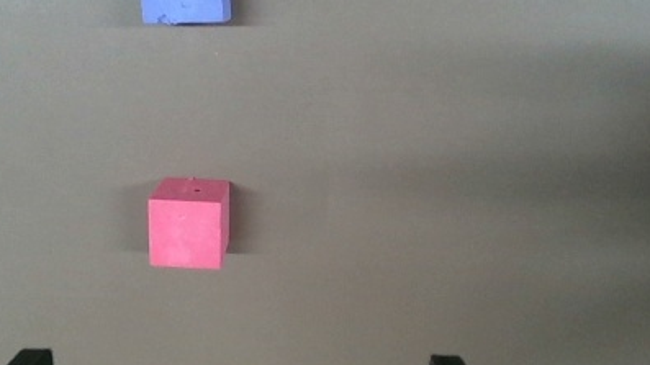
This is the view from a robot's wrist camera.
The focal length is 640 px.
Operator: Does the pinkish-red cube at [187, 205] have a width larger than 1.7 inches?
(A) Yes
(B) No
Robot: A
Operator: Considering only horizontal position, should the pinkish-red cube at [187, 205] be moved right or left to be centred in the frame?
(A) right
(B) left
Robot: A
